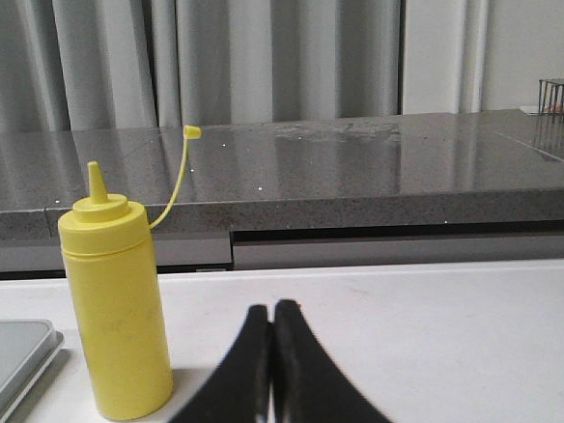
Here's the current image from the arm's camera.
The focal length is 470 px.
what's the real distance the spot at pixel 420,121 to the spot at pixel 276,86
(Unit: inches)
Roughly 13.8 inches in a straight line.
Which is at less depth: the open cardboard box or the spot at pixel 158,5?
No open cardboard box in view, so I can't say.
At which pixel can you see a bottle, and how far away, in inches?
116,311, 13.6 inches
